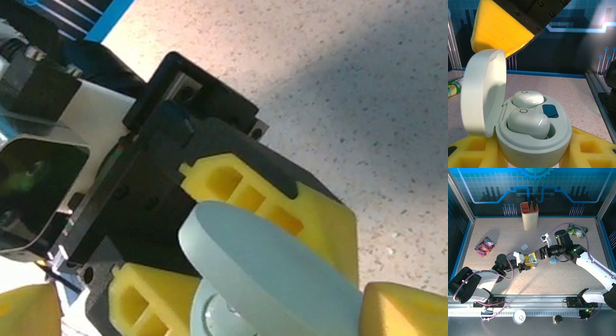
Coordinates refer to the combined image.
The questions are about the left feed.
Q1. What depth does the camera see the surface at (130, 266) at?
A1. In this image, the depth of the surface at (130, 266) is roughly 169 mm.

Q2. When you look at this picture and think about how far things are from the camera, which would you say is nearer, the lid located at (283, 290) or the surface at (410, 239)?
A2. Of the two, the lid located at (283, 290) and the surface at (410, 239), the one nearest the camera is the lid located at (283, 290).

Q3. Looking at this photo, what's the depth of the surface at (209, 83)?
A3. Measured from the camera, the surface at (209, 83) is 188 mm away.

Q4. Camera-to-surface at (176, 289) range?
A4. Measured from the camera, the surface at (176, 289) is 171 mm away.

Q5. Measure how far the surface at (441, 324) and the lid located at (283, 290) are from each other.
A5. Straight-line distance, the surface at (441, 324) to the lid located at (283, 290): 35 mm.

Q6. Check if the surface at (36, 255) is closer to camera than the surface at (441, 324).
A6. no

